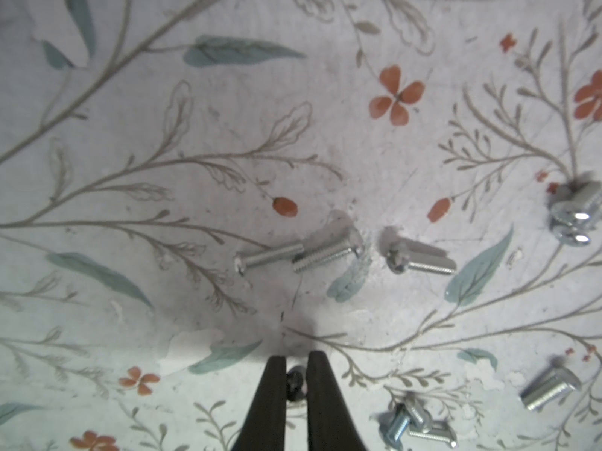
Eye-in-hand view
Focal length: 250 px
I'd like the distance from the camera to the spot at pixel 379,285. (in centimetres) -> Roughly 9.1 centimetres.
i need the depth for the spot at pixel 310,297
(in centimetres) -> I'd estimate 9.0 centimetres.
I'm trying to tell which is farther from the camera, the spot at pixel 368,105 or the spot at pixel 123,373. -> Looks like the spot at pixel 123,373.
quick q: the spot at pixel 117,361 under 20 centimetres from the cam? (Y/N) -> Y.
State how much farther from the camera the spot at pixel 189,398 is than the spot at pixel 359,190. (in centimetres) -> The gap is 3.0 centimetres.
